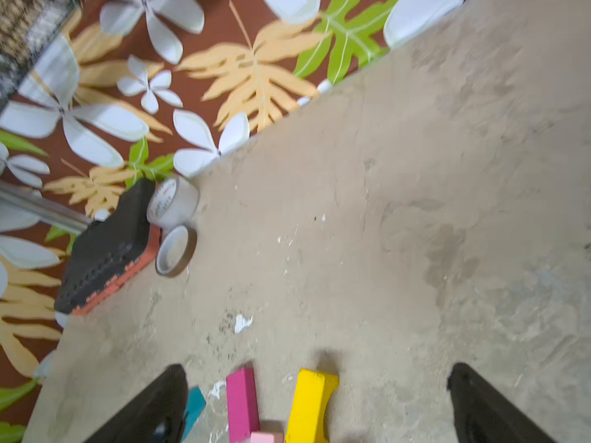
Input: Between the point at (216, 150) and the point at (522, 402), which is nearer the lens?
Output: point at (522, 402)
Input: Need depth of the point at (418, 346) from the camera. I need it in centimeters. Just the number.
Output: 23.1
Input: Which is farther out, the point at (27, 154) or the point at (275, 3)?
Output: point at (27, 154)
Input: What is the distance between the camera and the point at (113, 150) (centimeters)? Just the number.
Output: 62.4
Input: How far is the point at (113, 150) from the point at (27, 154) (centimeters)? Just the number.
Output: 17.3
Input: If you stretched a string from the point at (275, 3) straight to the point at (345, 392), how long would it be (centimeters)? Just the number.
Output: 46.7
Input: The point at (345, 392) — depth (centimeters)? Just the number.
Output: 25.1
